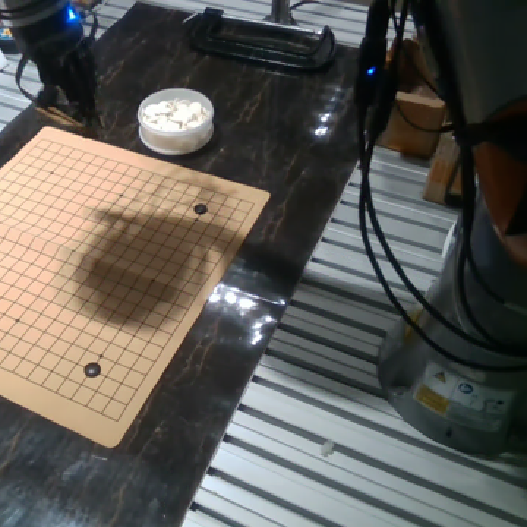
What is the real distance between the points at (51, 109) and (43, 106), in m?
0.010
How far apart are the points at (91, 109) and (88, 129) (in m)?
0.025
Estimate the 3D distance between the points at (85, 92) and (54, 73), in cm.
7.1
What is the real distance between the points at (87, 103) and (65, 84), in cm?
6.2
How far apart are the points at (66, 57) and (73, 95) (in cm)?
4.3
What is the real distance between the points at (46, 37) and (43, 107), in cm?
7.7
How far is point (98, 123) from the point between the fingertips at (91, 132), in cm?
1.5
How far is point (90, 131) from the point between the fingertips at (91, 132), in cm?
1.9
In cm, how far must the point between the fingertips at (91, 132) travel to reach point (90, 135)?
1.9
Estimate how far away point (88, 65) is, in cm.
81.5
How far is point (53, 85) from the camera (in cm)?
74.9
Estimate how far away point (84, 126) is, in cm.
81.6
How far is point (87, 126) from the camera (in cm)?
82.2
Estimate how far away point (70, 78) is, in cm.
76.1
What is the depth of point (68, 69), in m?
0.755
